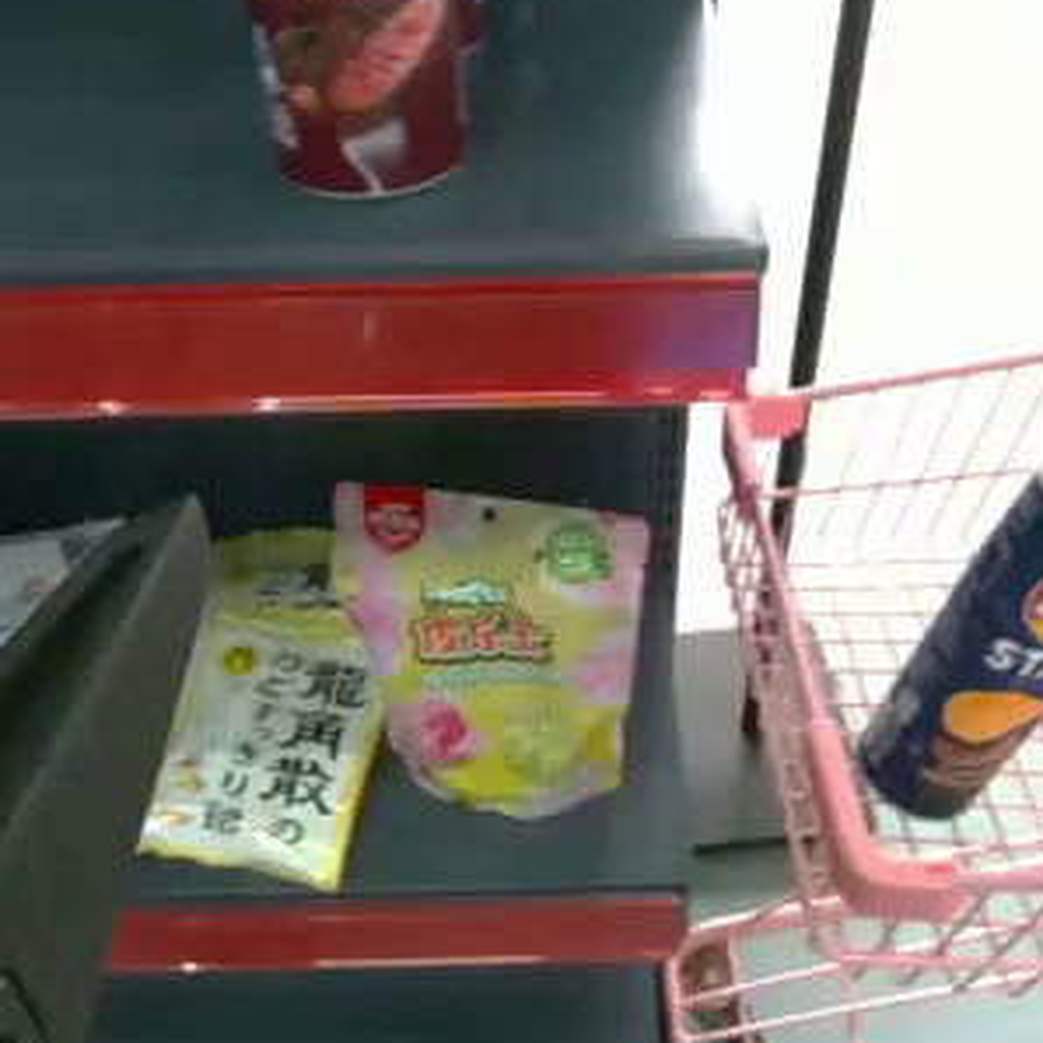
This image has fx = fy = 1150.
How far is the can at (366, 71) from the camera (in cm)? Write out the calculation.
Actual size ≈ 6.2 cm
Edge pixels: (260, 71), (460, 71)
Size in pixels = 460 - 260 = 200 px
Distance from the camera = focal length * actual size / size in pixels = 1150 * 6.2 / 200 = 35.6 cm
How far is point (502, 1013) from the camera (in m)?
0.994
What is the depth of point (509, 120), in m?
0.413
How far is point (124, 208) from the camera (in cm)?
37.8
